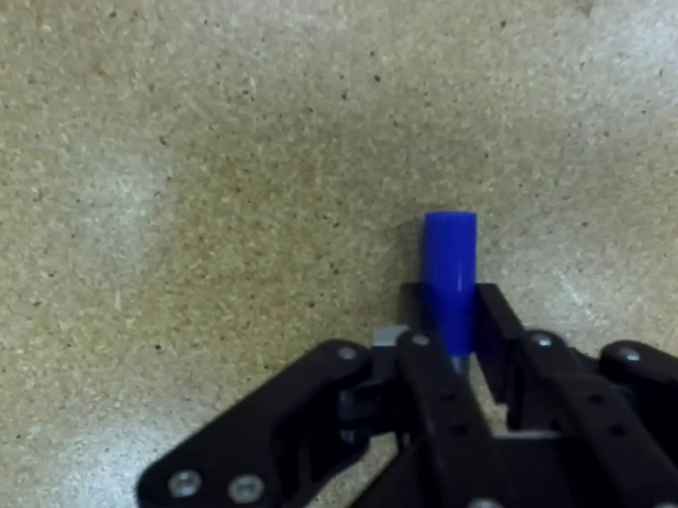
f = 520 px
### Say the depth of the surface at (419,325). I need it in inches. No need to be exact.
5 inches.

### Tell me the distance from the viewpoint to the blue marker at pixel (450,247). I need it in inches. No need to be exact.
6 inches.

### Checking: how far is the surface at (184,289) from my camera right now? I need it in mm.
179 millimeters.

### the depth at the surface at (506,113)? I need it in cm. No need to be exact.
19 centimeters.

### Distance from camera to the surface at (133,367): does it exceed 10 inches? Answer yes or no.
No.

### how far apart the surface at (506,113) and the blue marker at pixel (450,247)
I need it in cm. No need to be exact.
6 centimeters.

